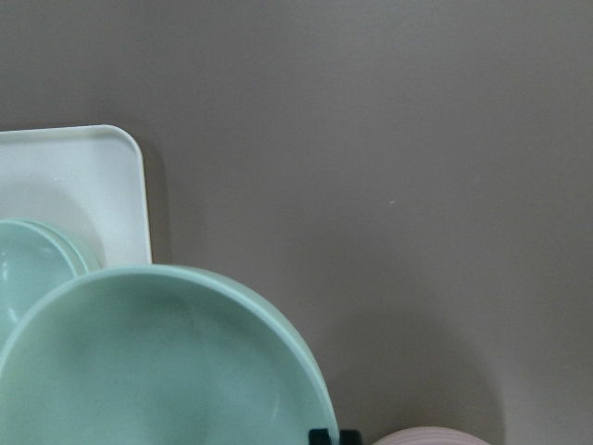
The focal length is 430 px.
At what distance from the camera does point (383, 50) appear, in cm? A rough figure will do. 39
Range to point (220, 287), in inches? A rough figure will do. 8
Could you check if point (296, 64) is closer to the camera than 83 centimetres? yes
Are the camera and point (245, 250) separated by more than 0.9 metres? no
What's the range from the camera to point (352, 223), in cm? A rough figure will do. 41
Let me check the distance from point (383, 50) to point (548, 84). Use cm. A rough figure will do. 15
